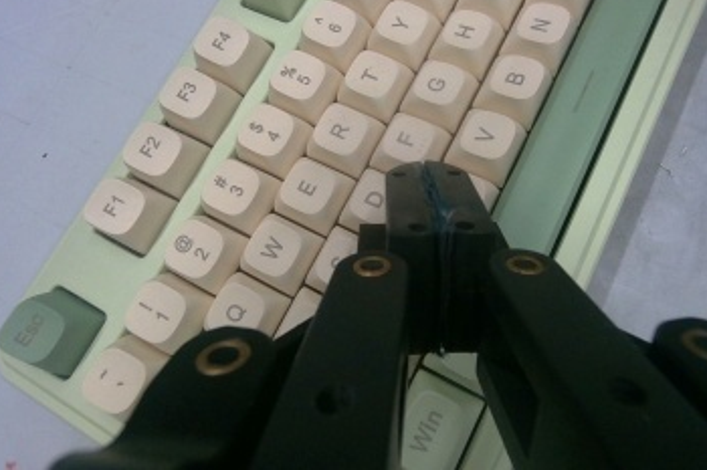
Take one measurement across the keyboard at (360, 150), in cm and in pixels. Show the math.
True size: about 19.6 cm
Opposite edges: (52, 252), (687, 42)
Size in pixels = sqrt((687 - 52)^2 + (252 - 42)^2) = 669 px
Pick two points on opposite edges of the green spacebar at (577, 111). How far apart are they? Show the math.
True size: about 1.7 cm
Opposite edges: (548, 98), (607, 125)
Size in pixels = sqrt((607 - 548)^2 + (125 - 98)^2) = 65 px
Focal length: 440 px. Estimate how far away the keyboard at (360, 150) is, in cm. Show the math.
Depth = focal length * true size / size in pixels = 440 * 19.6 / 669 = 12.9 cm
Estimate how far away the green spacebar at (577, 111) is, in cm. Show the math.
Depth = focal length * true size / size in pixels = 440 * 1.7 / 65 = 11.5 cm
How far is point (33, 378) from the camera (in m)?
0.120
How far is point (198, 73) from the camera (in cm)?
12.7
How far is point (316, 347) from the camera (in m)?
0.059
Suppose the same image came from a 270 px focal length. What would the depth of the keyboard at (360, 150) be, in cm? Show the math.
Depth = focal length * true size / size in pixels = 270 * 19.6 / 669 = 7.9 cm
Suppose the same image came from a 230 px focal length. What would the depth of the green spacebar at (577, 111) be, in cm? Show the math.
Depth = focal length * true size / size in pixels = 230 * 1.7 / 65 = 6.0 cm
